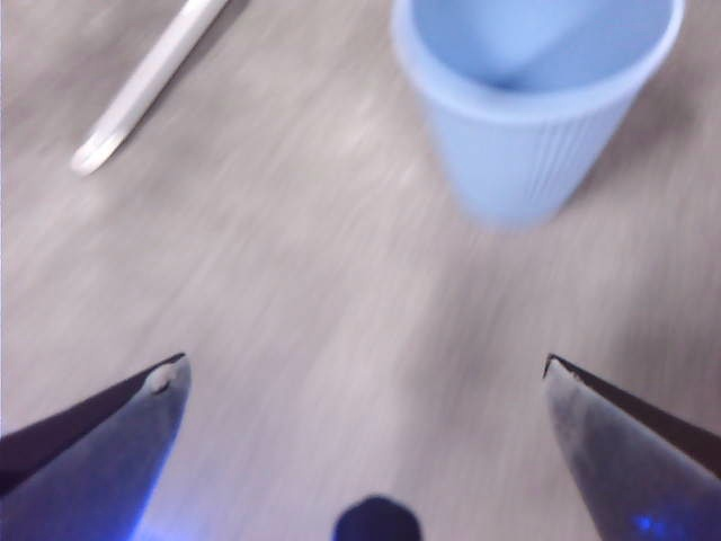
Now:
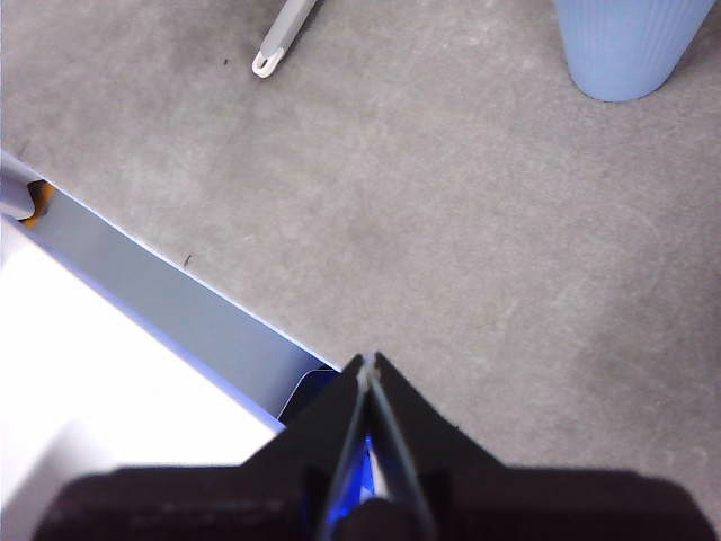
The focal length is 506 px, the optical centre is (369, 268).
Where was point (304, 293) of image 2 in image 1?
hidden
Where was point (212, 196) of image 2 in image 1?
[0, 322]
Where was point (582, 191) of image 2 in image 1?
[472, 336]
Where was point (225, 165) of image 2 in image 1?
[25, 280]
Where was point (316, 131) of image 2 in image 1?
[148, 241]
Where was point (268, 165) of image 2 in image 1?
[81, 282]
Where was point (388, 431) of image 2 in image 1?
on the gripper
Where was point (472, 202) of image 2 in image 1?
[340, 344]
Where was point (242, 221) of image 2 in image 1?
[36, 359]
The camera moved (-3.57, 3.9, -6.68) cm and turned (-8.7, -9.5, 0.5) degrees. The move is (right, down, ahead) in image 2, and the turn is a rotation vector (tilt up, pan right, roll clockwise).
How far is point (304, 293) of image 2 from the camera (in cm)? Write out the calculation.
Match in image 1: hidden, so can't triangulate
Estimated depth ≈ 32.8 cm
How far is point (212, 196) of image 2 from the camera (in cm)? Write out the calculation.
Match in image 1: (0, 322)
Lens distortion: small
With the camera's turn undone = (0, 322) rotated by (8.7, 9.5, -0.5) degrees = (117, 246)
Shift in x = 117 - 212 = -95 px
Pixels from centre = 117 - 369 = -252 px
Depth = (focal length · move right - pixels from centre · move ahead) / shift = (506 · (-3.57) - (-252) · (-6.68)) / (-95) = (-1806.42 - 1683.36) / (-95) = -3489.78 / (-95) = 36.7 cm
